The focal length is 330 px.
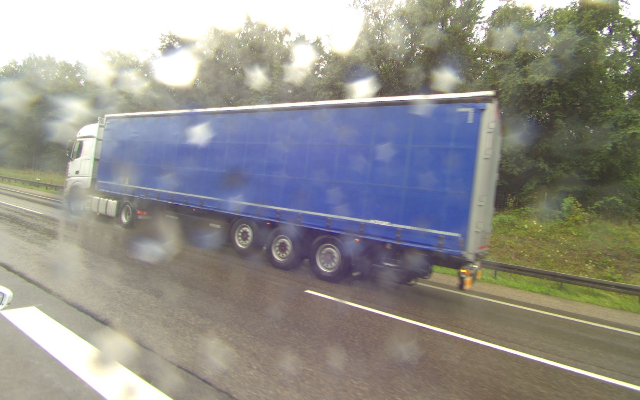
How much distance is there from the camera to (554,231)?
13.7 m

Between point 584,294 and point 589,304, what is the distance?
2.38ft

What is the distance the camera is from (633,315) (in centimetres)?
911

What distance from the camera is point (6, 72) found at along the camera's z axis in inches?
1998

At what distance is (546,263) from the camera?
1278 cm

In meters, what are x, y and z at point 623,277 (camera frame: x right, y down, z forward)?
(10.50, 2.29, 11.42)

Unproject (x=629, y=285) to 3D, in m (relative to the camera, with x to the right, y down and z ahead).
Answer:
(9.52, 2.27, 10.16)

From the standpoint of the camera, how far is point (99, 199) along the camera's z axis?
12.7 meters

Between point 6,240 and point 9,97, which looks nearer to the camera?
point 6,240

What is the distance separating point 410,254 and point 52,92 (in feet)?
195

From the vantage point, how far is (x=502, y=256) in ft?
18.1

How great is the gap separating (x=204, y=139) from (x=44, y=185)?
33109mm

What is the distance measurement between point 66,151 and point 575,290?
60.3 meters

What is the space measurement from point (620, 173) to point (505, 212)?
17894mm

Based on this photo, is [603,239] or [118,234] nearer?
[118,234]

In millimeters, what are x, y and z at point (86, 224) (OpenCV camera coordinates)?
(-7813, 485, 10931)

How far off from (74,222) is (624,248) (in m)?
19.8

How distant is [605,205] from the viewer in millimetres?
16333

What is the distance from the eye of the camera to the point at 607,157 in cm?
1534

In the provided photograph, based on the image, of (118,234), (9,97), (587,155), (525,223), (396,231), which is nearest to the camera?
(396,231)

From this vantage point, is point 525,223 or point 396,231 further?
point 525,223

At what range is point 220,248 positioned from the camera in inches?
367

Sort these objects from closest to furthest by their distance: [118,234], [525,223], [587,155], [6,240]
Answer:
[6,240] < [118,234] < [525,223] < [587,155]
